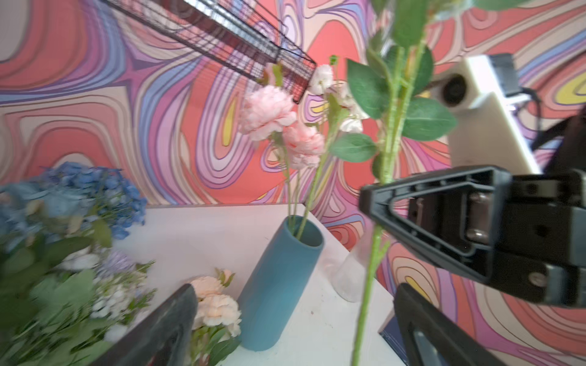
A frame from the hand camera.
Q: Identify whether the blue vase is left or right of the gripper in the image. Use a full sentence.
A: Relative to the end effector, the blue vase falls on the left.
Q: How much more forward travel do the fingers need to be level with the blue vase? Use a full sentence.
A: To be level with the blue vase, the gripper must still advance 14.4 cm.
